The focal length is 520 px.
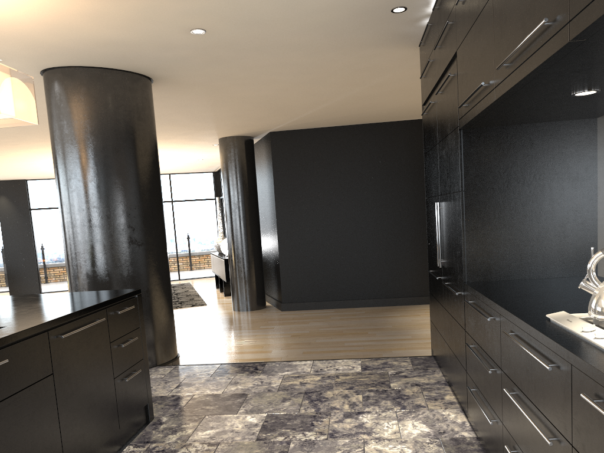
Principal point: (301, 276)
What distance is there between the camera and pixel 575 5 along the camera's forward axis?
4.22 feet

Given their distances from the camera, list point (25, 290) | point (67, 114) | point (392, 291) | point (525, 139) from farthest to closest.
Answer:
point (25, 290)
point (392, 291)
point (67, 114)
point (525, 139)

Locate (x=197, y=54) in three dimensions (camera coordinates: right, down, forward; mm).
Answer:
(-806, -1707, 4008)

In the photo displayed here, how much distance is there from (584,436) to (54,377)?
2.06 meters

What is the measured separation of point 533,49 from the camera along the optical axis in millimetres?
1590

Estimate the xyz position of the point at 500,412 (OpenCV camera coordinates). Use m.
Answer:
(0.84, 0.58, 2.21)

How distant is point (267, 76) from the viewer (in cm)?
478

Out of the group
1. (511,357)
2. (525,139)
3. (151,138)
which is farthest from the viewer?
(151,138)

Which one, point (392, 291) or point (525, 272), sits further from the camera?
point (392, 291)

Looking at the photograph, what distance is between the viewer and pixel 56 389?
231 centimetres

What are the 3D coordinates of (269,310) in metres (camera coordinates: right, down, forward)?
(-0.51, 0.54, 8.25)

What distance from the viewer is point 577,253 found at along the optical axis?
9.06 ft

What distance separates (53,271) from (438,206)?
1158 cm

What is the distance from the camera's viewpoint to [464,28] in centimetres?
250

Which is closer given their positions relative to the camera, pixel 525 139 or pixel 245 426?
pixel 525 139

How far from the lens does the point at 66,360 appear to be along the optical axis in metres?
2.40

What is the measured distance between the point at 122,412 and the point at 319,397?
4.20 ft

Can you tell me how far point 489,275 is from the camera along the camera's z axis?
2.82m

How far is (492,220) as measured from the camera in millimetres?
2784

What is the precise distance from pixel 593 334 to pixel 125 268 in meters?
3.68

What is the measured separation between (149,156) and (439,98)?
2515mm

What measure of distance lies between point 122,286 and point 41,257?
9.54 metres

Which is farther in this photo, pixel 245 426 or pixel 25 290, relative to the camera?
pixel 25 290
